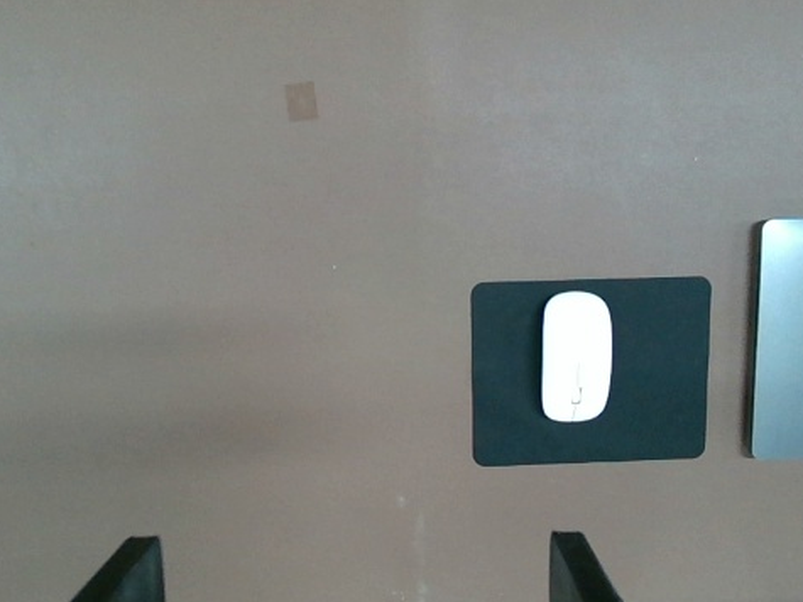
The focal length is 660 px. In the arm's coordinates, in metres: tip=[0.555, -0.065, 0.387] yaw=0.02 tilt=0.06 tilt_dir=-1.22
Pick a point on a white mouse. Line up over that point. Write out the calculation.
White mouse: pixel (577, 325)
Where the gripper would land: (380, 305)
Offset right in the image ≈ 0.167 m
Offset up in the image ≈ -0.020 m
Image right, in the arm's axes = (cos(yaw), sin(yaw)) = (cos(0.02), sin(0.02)) = (1.000, 0.020)
Image up, in the arm's axes = (-sin(yaw), cos(yaw)) = (-0.020, 1.000)
Move = offset right * image right + offset up * image up = 0.167 * (1.000, 0.020) + (-0.020) * (-0.020, 1.000) = (0.167, -0.017) m
Goal = tip + move = (0.555, -0.065) + (0.167, -0.017) = (0.722, -0.082) m
Distance to move = sqrt(0.167^2 + (-0.017)^2) = 0.168 m
Lined up before moving (within 0.02 m)? 0.168 >= 0.02, so no
